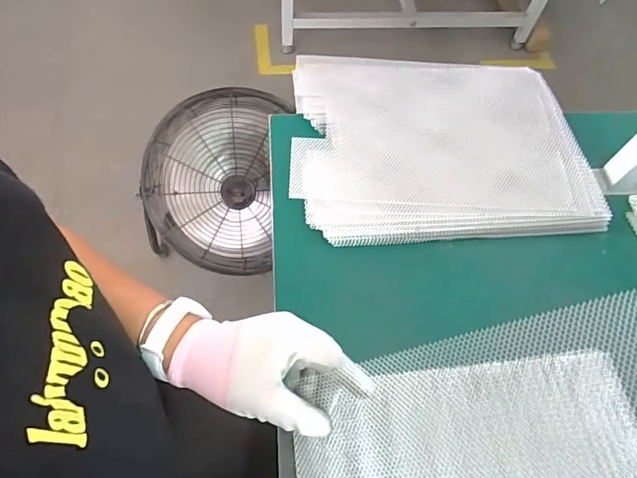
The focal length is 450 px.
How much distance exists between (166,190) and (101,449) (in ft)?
2.899

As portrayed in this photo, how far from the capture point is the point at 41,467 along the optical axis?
0.683ft

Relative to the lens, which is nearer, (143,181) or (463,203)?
(463,203)

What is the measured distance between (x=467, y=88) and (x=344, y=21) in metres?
1.129

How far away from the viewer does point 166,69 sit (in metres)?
1.791

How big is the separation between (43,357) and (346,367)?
20.4 cm

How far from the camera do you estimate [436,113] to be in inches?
23.20

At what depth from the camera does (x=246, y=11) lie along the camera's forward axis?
1888 millimetres

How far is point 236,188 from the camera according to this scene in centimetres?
104.7

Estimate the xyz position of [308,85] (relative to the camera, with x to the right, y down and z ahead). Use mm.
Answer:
(-14, -202, 598)

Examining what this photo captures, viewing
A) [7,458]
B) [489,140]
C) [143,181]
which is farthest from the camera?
[143,181]

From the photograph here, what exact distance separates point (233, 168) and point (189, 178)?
103mm

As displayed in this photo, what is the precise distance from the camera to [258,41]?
172.0 cm

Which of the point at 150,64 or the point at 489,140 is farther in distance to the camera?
the point at 150,64

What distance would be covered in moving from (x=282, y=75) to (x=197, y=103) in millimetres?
699

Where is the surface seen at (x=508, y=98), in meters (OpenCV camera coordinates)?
(0.254, -0.188, 0.606)

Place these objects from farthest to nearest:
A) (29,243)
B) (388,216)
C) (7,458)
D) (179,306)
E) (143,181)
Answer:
(143,181), (388,216), (179,306), (29,243), (7,458)

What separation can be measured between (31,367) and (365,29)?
5.349 ft

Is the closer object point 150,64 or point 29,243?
point 29,243

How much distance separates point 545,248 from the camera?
533 millimetres

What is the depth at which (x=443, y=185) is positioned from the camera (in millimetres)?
536

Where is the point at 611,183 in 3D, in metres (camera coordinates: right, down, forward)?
(0.363, -0.068, 0.563)

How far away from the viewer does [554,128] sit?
58.7cm
